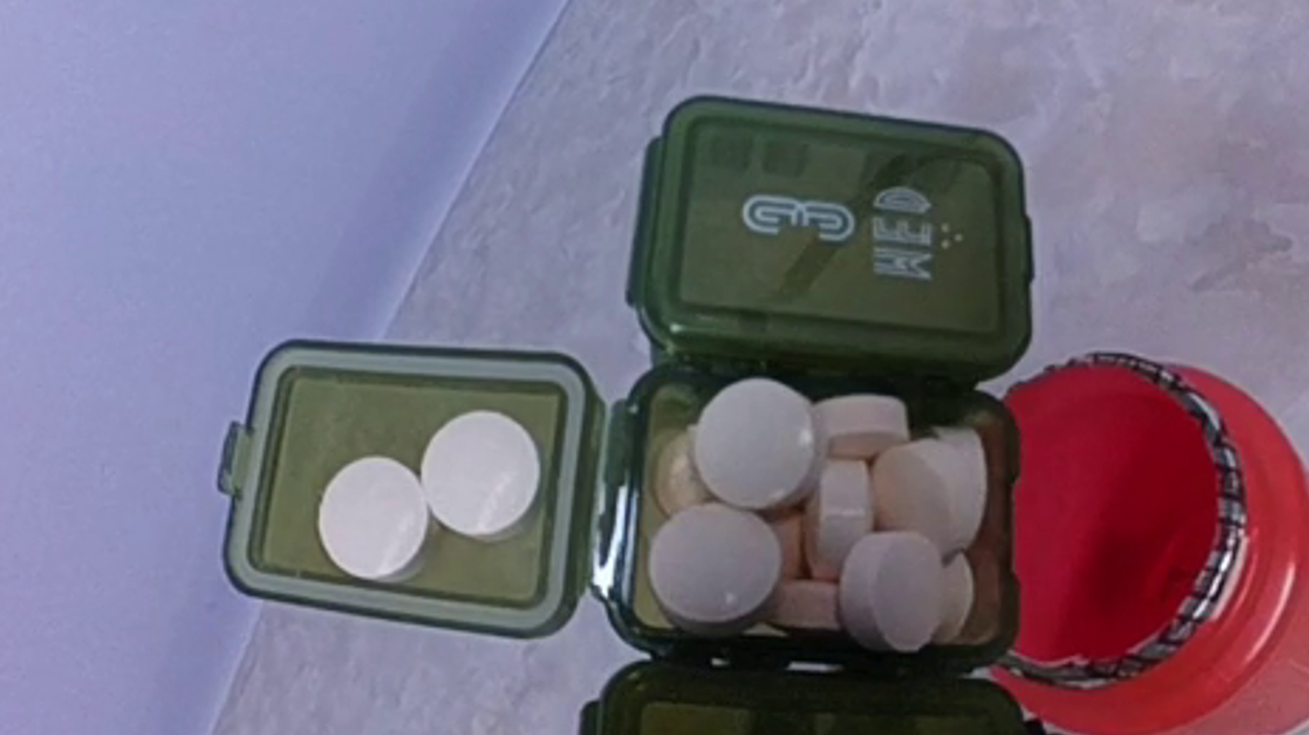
Which way would you flick the pill at (x=716, y=561), right or left from the camera's view, to widen its gap to the orange bottle at (x=1194, y=578)? -> left
Spin the picture half a turn in its own plane. Which side of the orange bottle at (x=1194, y=578) is the pill at (x=716, y=561) on then, right or left? -> right
